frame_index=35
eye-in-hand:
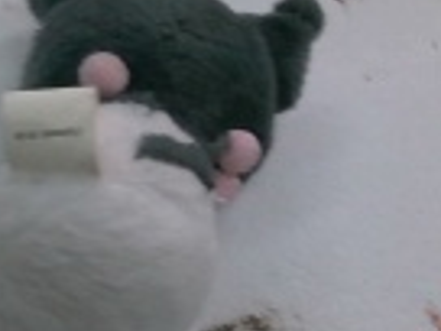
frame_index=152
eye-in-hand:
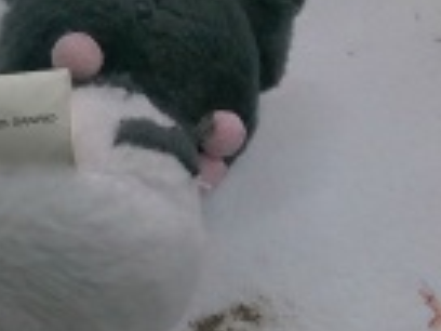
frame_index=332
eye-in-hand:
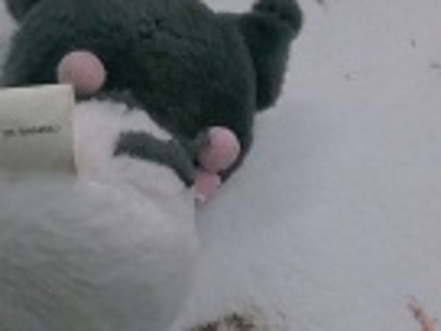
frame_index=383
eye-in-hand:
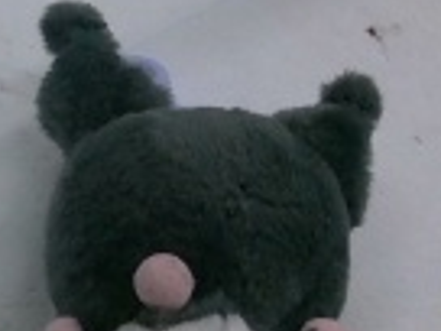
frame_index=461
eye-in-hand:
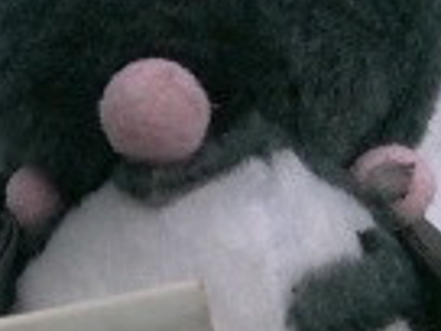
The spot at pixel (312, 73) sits 80mm from the camera.
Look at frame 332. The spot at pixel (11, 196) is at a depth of 123mm.
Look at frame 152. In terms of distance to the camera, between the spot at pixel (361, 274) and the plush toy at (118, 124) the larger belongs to the spot at pixel (361, 274).
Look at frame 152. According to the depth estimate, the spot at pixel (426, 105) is 237mm from the camera.
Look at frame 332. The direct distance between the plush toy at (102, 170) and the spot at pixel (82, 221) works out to 12mm.
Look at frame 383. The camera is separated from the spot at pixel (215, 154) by 139mm.
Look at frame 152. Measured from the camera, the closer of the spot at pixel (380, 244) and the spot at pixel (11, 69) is the spot at pixel (11, 69).
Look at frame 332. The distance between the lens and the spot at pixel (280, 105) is 236mm.
